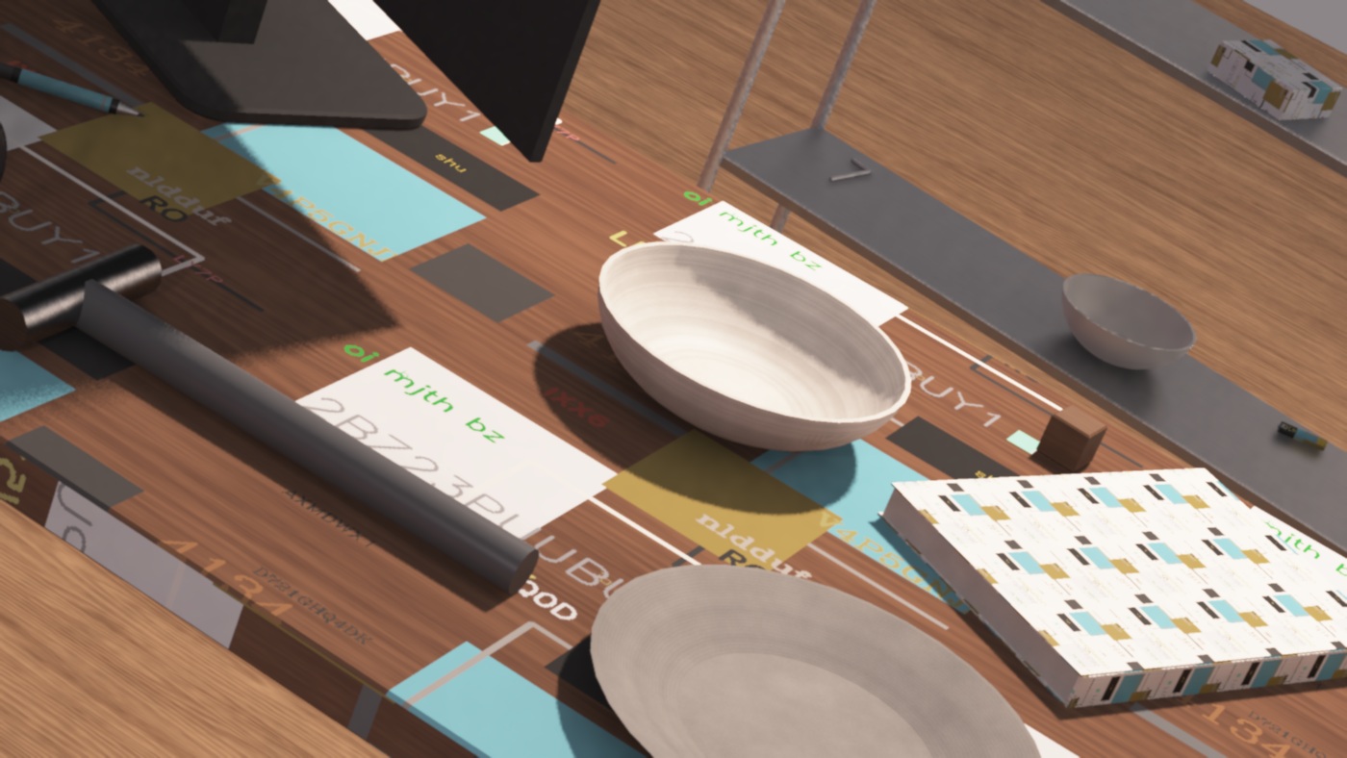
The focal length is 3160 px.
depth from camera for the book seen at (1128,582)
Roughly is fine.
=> 1.7 meters
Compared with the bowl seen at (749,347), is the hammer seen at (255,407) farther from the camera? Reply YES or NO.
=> NO
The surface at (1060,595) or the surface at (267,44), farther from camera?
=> The surface at (267,44)
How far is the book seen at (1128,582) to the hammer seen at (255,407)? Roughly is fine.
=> 0.5 meters
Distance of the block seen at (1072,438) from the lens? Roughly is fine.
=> 1.8 meters
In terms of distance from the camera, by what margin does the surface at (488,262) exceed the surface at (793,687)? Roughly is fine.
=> 0.3 meters
